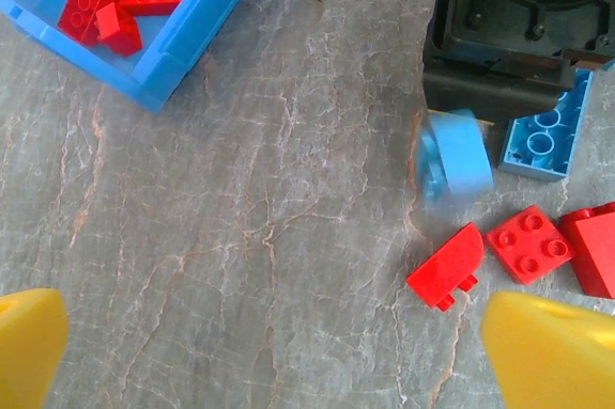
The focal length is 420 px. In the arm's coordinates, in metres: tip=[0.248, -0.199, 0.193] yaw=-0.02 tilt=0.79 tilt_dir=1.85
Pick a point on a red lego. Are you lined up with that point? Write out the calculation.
Red lego: pixel (447, 270)
Going straight down, the gripper lands at: (361, 291)
Error right in the image ≈ 0.049 m
Error up in the image ≈ 0.011 m
Image right, in the arm's axes = (cos(yaw), sin(yaw)) = (cos(-0.02), sin(-0.02)) = (1.000, -0.020)
Image up, in the arm's axes = (-sin(yaw), cos(yaw)) = (0.020, 1.000)
Move = error right × image right + error up × image up = 0.049 × (1.000, -0.020) + 0.011 × (0.020, 1.000) = (0.049, 0.010) m
Goal = tip + move = (0.248, -0.199) + (0.049, 0.010) = (0.297, -0.189) m
Length of the move = √(0.049² + 0.010²) = 0.050 m
Lined up (within 0.02 m)? 0.050 ≥ 0.02, so no
